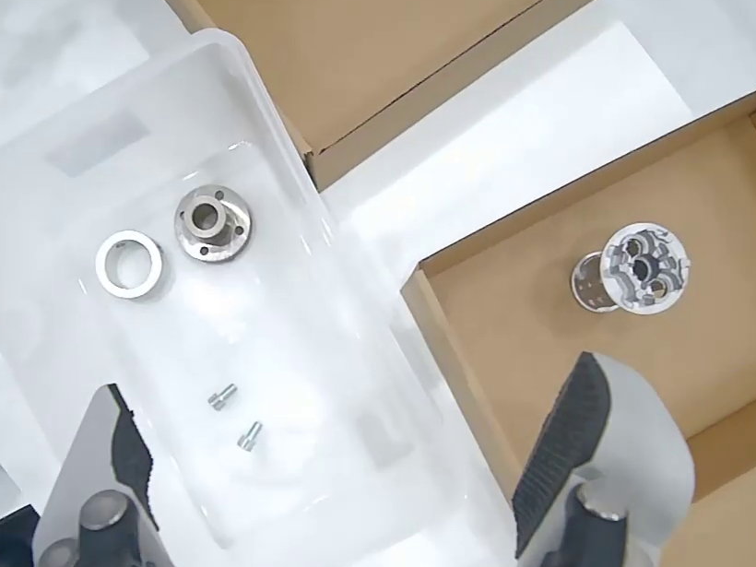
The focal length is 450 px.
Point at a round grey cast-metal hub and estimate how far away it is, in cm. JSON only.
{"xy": [640, 270], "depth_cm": 27.8}
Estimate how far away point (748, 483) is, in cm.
26.5
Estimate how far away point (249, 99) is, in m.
0.25
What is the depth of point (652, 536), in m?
0.08
